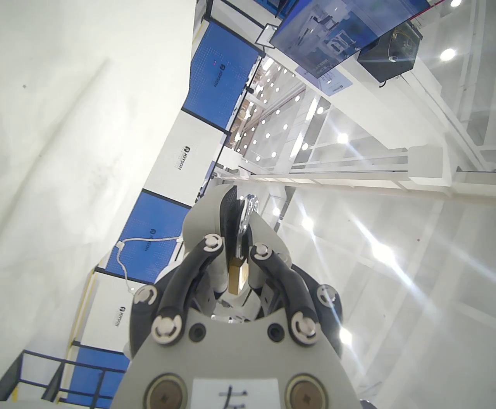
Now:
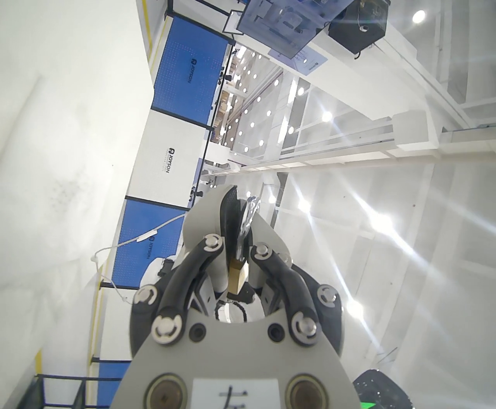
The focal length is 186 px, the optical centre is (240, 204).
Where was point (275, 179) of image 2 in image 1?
[282, 192]
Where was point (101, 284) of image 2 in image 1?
[96, 269]
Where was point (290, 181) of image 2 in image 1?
[296, 197]
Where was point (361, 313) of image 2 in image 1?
[350, 341]
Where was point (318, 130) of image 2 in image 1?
[332, 150]
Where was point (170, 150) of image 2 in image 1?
[186, 148]
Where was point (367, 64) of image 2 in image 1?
[391, 93]
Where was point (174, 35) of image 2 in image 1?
[208, 39]
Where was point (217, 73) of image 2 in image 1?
[243, 81]
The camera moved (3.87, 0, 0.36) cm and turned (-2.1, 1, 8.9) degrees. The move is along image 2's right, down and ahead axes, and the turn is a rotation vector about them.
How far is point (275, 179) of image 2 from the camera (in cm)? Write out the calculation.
Same point in image 1: (282, 192)
Lens distortion: small
Without the rotation = (282, 192) rotated by (2.1, -1, -8.9) degrees = (276, 179)
Shift in x = 276 - 275 = 1 px, too small to triangulate
Depth by eye ~ 570.7 cm
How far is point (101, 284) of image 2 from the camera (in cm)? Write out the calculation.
Same point in image 1: (96, 269)
Lens distortion: too large to triangulate
Depth by eye ~ 313.4 cm
